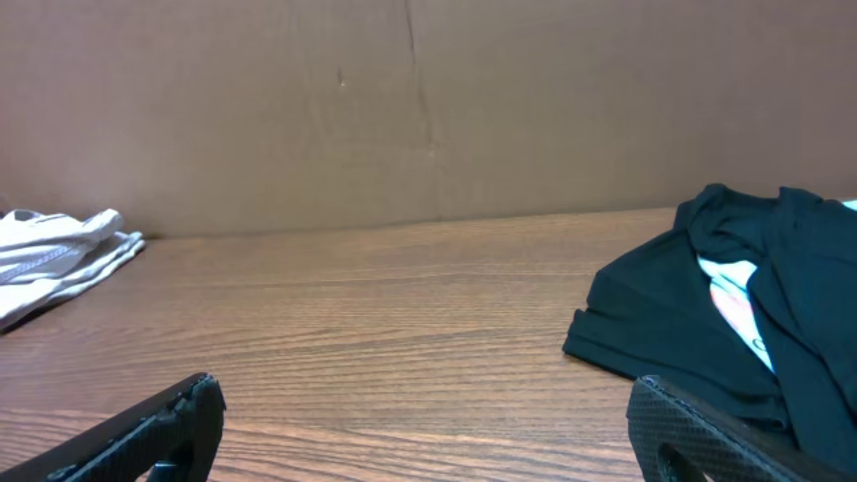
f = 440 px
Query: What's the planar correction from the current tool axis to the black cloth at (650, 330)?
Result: Move 0.186 m to the right and 0.146 m down.
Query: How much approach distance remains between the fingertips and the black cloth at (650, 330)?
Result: 0.225 m.
